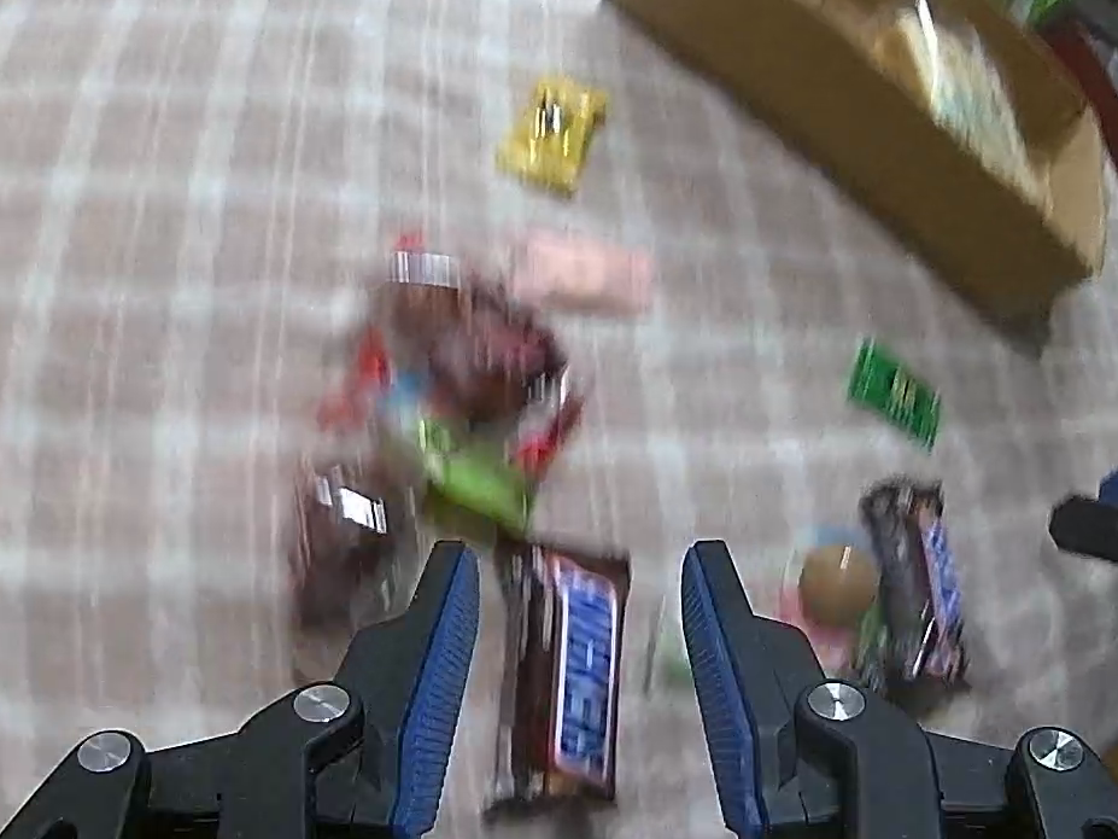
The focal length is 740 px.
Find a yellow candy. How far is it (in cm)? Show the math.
Position in the image: (548, 143)
Opposite edges: (520, 118), (588, 145)
Size in pixels = √((588 − 520)² + (145 − 118)²) = 73 px
Physical size ≈ 2.6 cm
Depth = focal length × physical size ÷ size in pixels = 740 × 2.6 ÷ 73 = 26.4 cm
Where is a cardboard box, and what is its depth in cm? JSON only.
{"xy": [789, 17], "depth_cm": 25.6}
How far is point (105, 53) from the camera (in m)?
0.202
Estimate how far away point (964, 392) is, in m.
0.300
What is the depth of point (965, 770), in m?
0.069
